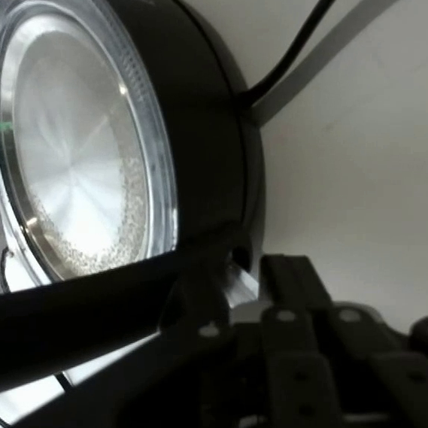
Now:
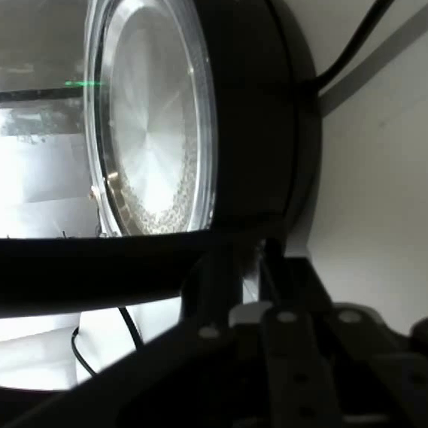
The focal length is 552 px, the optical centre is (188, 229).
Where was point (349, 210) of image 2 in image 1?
[304, 218]
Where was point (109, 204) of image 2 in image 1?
[33, 254]
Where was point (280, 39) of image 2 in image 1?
[210, 52]
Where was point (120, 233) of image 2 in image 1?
[50, 281]
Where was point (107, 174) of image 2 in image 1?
[24, 222]
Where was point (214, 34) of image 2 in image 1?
[148, 53]
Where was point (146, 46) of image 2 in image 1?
[57, 73]
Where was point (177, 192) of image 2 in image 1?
[121, 223]
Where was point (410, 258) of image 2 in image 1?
[379, 256]
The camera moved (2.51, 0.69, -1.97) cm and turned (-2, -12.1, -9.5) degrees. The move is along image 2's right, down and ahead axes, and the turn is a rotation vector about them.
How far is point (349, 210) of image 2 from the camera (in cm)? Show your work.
Same point in image 1: (304, 218)
Lens distortion: small
Without the rotation = (304, 218) rotated by (2, 12.1, 9.5) degrees = (435, 228)
Disparity in x = 435 - 349 = 86 px
Pixels from centre = 435 - 188 = 247 px
Depth = (focal length × move right - pixels from centre × move ahead) / disparity = (552 × 2.51 - 247 × (-1.97)) / 86 = (1385.52 - (-486.59)) / 86 = 1872.11 / 86 = 21.8 cm
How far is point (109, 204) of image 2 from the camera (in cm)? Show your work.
Same point in image 1: (33, 254)
Lens distortion: small
Without the rotation = (33, 254) rotated by (2, 12.1, 9.5) degrees = (153, 219)
Disparity in x = 153 - 109 = 44 px
Pixels from centre = 153 - 188 = -35 px
Depth = (focal length × move right - pixels from centre × move ahead) / disparity = (552 × 2.51 - (-35) × (-1.97)) / 44 = (1385.52 - 68.95) / 44 = 1316.57 / 44 = 29.9 cm
